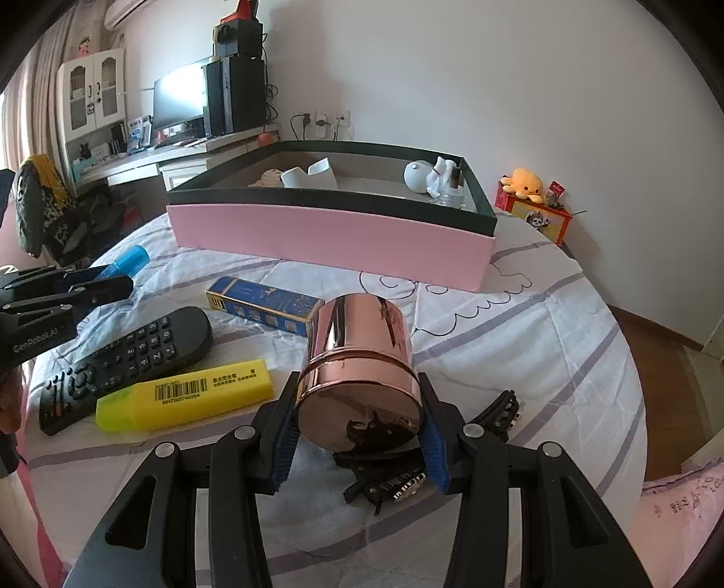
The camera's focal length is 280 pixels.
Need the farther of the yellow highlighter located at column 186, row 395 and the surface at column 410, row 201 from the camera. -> surface at column 410, row 201
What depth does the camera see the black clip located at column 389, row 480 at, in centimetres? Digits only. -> 9
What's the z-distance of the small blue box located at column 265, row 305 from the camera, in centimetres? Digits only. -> 16
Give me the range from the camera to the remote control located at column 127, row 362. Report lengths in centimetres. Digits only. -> 12
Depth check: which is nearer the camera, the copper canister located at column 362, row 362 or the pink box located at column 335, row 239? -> copper canister
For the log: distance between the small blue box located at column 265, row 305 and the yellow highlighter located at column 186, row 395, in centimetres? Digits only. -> 7
